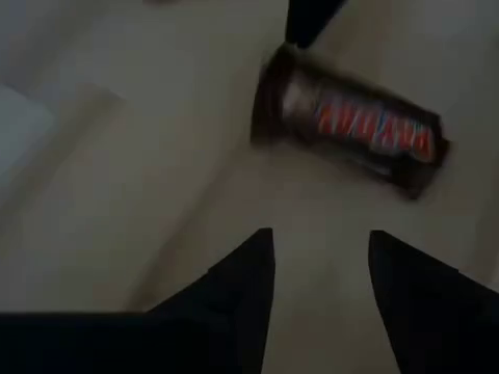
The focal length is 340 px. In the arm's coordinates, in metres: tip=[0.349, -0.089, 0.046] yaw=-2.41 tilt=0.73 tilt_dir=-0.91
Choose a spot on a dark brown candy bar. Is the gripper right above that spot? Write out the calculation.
Dark brown candy bar: pixel (316, 107)
Spot straight below the gripper: (310, 269)
Gap right in the image ≈ -0.001 m
Gap up in the image ≈ 0.062 m
Image right, in the arm's axes = (cos(yaw), sin(yaw)) = (cos(-2.41), sin(-2.41)) = (-0.744, -0.668)
Image up, in the arm's axes = (-sin(yaw), cos(yaw)) = (0.668, -0.744)
Move = gap right × image right + gap up × image up = -0.001 × (-0.744, -0.668) + 0.062 × (0.668, -0.744) = (0.042, -0.045) m
Target = tip + move = (0.349, -0.089) + (0.042, -0.045) = (0.391, -0.134) m
Distance to move = √(0.042² + (-0.045)²) = 0.062 m
Lined up (within 0.02 m)? 0.062 ≥ 0.02, so no
